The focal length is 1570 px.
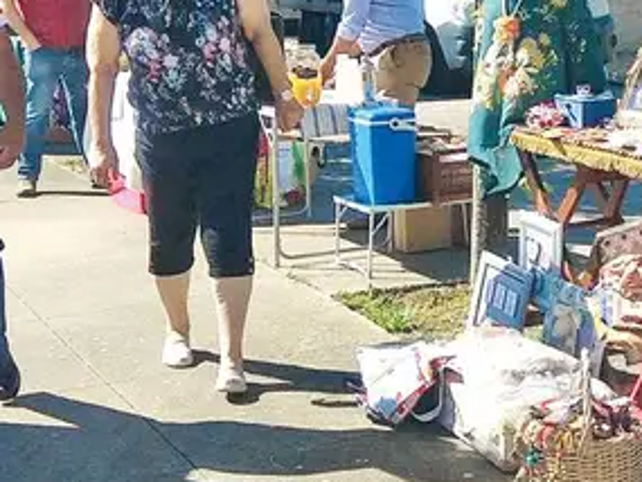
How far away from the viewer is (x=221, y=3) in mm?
5790

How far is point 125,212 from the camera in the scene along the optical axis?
982cm

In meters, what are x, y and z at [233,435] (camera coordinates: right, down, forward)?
(-0.30, 0.68, 5.68)

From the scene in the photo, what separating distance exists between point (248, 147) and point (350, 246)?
9.45 ft

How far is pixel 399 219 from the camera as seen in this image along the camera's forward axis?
27.7ft

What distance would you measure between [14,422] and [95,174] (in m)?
0.96

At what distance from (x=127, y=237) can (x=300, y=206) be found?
125 centimetres

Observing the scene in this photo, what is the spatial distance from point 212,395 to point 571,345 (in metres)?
1.39

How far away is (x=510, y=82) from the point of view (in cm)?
697

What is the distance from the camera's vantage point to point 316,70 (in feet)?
29.7

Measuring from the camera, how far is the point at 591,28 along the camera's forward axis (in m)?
7.04

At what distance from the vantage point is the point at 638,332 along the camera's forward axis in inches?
191

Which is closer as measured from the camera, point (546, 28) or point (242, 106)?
point (242, 106)

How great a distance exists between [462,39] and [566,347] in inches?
498

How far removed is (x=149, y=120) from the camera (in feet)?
19.2

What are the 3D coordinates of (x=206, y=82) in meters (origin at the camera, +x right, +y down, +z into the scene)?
(-0.41, -0.58, 5.78)

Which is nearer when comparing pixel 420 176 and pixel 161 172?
pixel 161 172

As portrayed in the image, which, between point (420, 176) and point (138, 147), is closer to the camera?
point (138, 147)

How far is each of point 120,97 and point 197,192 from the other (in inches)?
85.6

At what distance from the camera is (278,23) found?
23.2m

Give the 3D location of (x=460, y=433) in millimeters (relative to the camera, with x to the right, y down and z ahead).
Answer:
(485, 663, 5469)
